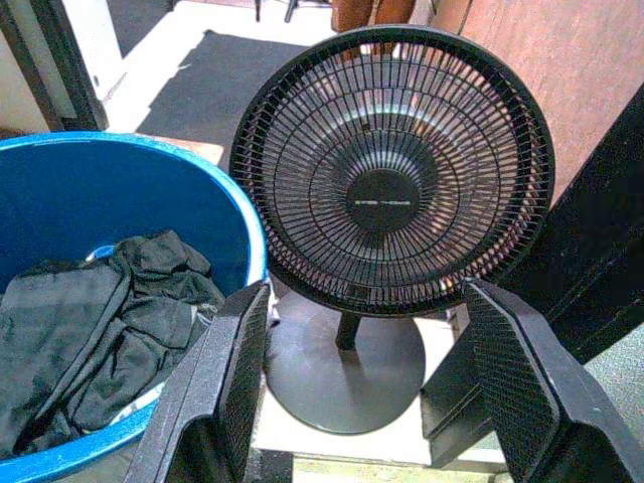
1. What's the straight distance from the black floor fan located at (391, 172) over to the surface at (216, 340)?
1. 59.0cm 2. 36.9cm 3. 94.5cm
2
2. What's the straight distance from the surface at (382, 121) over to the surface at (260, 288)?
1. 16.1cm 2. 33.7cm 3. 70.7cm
2
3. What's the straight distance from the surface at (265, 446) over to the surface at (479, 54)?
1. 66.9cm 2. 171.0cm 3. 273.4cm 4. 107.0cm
1
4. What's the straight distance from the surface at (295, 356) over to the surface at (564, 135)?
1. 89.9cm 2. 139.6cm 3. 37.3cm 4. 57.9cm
4
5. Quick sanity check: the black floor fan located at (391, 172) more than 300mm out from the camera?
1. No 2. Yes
2
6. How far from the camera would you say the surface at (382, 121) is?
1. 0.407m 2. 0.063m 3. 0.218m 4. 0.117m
1
